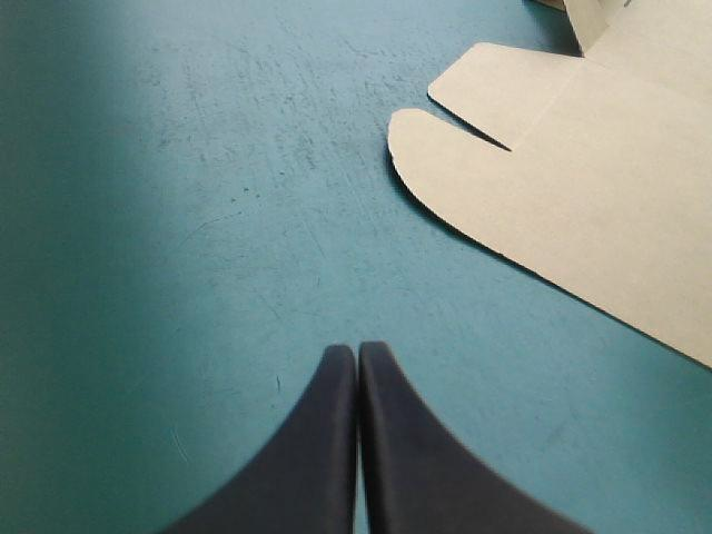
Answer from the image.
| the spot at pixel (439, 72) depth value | 0.512 m. |
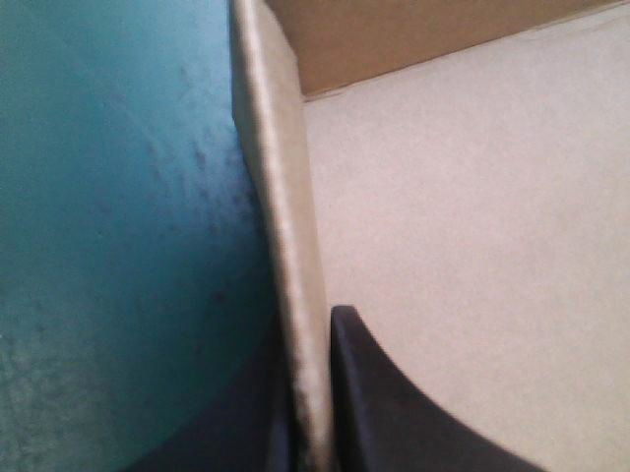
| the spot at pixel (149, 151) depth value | 0.165 m. |
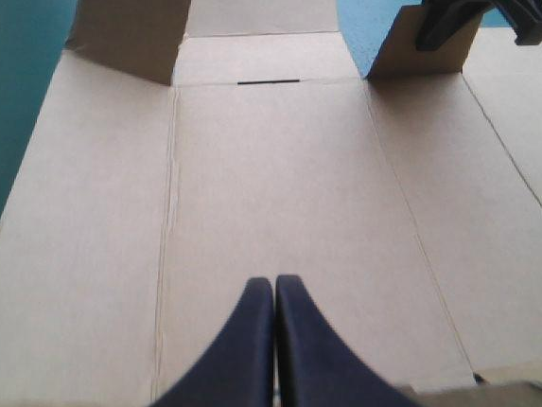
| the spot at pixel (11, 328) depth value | 0.290 m. |
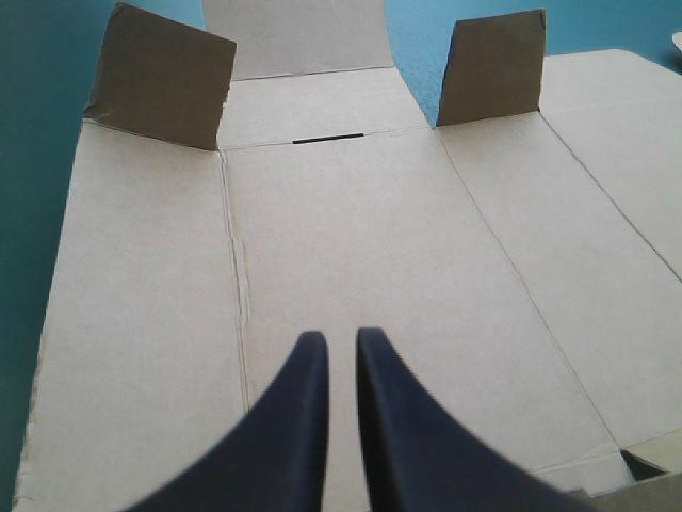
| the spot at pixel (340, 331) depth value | 0.313 m. |
